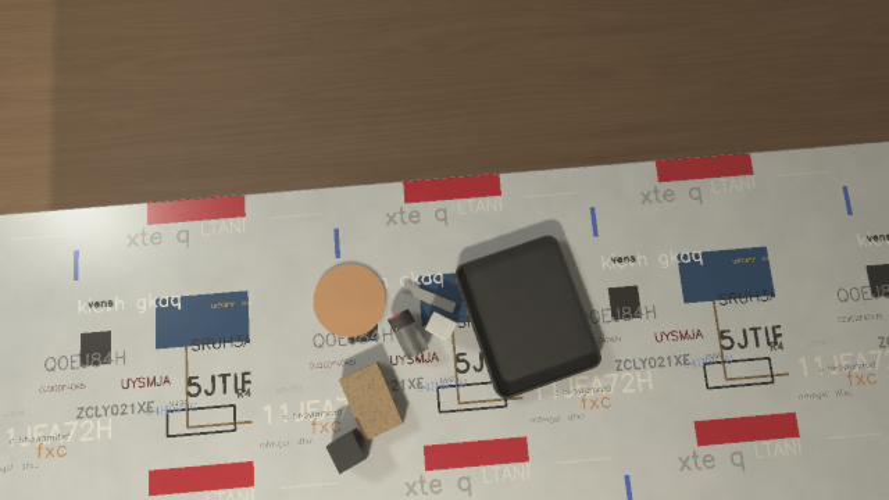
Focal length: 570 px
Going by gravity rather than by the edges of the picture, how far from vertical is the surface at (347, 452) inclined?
90 deg.

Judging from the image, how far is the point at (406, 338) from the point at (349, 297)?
0.103 m.

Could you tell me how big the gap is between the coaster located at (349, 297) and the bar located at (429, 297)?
0.023 m.

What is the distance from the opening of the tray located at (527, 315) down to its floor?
0.017 m.

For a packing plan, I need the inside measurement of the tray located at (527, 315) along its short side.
0.145 m.

